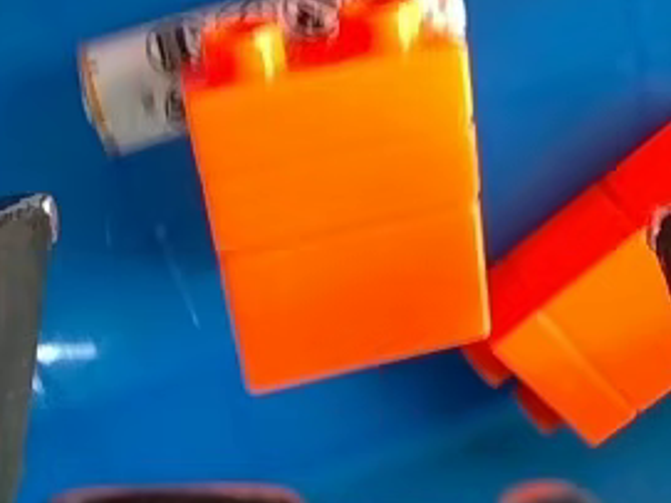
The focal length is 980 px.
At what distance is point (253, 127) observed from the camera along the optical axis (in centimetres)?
10.7

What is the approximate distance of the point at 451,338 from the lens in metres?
0.12

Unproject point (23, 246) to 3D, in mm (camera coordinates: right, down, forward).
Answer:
(-32, -1, 99)

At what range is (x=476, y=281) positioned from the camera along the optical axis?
122mm

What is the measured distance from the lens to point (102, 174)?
5.43 inches

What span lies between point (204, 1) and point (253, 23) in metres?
0.02

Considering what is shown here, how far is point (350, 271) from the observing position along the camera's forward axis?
0.387 feet

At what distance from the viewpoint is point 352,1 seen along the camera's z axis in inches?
4.63

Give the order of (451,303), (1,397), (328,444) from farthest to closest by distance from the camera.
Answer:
(328,444) → (451,303) → (1,397)

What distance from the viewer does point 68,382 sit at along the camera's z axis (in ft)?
0.51

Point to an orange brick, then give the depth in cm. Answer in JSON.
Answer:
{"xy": [340, 199], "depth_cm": 11.3}

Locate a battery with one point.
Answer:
(167,78)

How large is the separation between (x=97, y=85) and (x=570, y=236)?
7.2cm

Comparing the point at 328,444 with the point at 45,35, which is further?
the point at 328,444

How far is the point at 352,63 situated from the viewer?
0.346 ft

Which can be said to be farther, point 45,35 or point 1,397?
point 45,35

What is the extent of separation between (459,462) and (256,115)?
85 millimetres

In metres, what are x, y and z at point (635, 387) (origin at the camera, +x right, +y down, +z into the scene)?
(0.045, 0.020, 0.151)

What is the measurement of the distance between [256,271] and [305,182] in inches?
0.50
